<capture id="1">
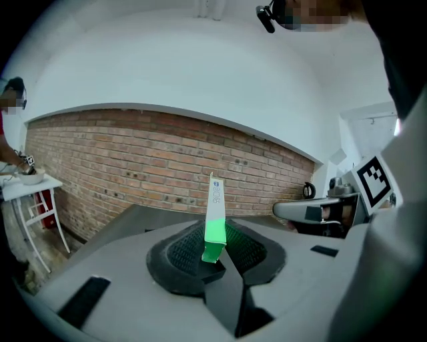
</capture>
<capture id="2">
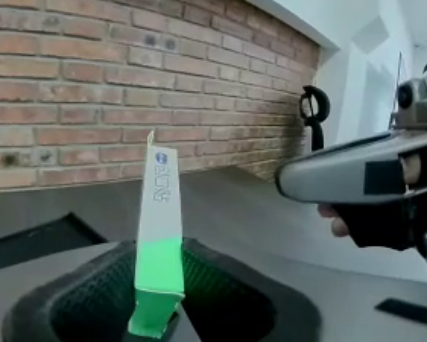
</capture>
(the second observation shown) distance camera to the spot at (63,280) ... 63 mm
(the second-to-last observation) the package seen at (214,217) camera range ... 114 mm
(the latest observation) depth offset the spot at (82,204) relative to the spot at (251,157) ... -603 mm
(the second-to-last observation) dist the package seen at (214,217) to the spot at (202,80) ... 765 mm
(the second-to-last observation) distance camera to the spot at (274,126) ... 659 mm
